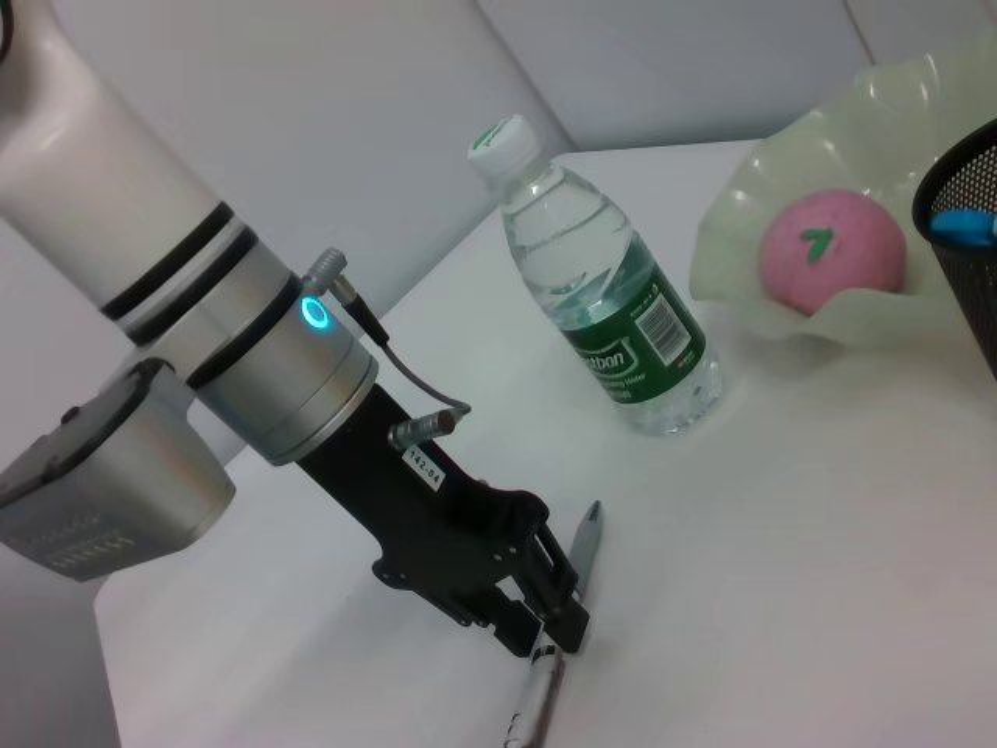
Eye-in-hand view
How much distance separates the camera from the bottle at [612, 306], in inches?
18 in.

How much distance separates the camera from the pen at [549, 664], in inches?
16 in.

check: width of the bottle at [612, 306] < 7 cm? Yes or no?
Yes.

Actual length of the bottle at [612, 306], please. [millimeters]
181 mm.

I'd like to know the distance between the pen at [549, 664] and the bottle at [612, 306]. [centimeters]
17 cm.

